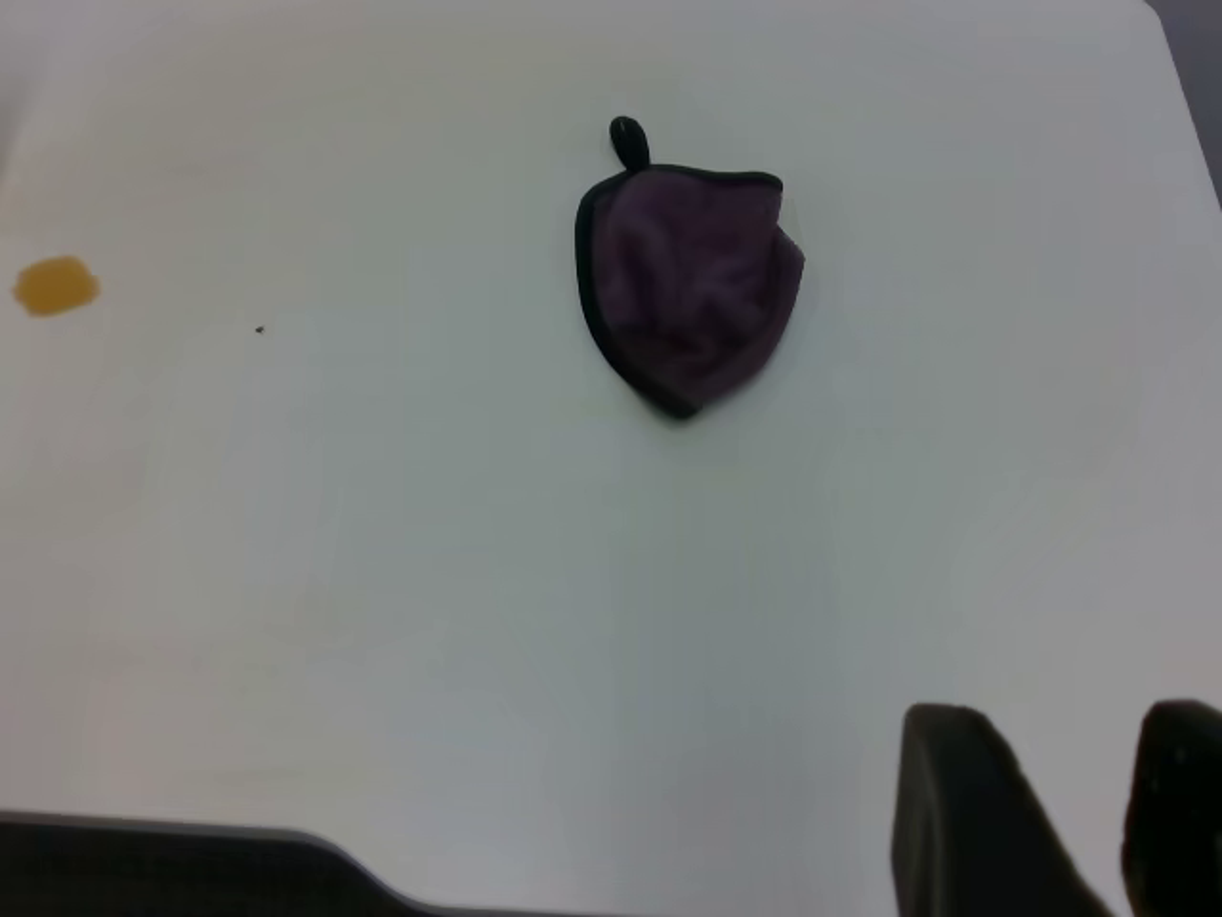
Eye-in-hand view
In reality, the rag at column 692, row 287 is 12.3 centimetres wide.
From the rag at column 692, row 287 to the stain at column 56, row 287 it is 32.0 centimetres.
